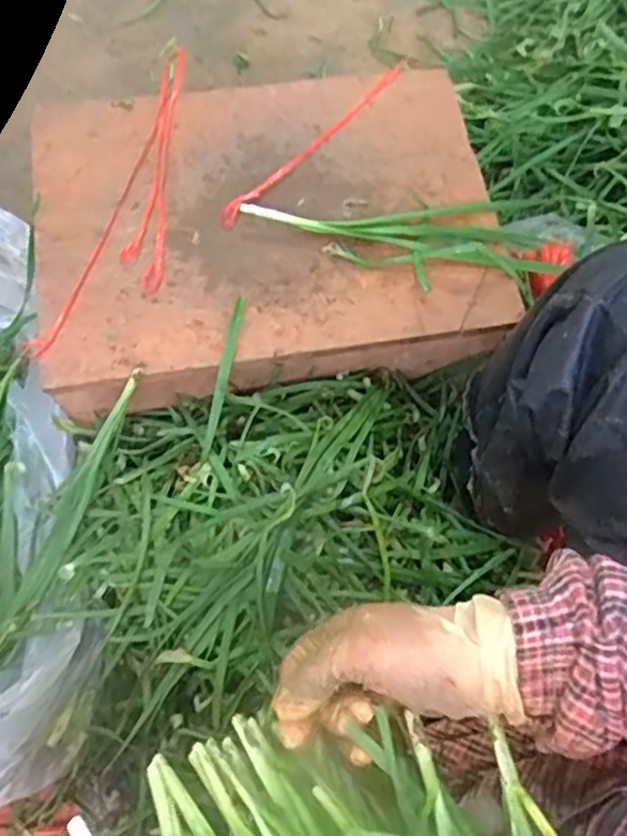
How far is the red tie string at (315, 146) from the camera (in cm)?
68.5
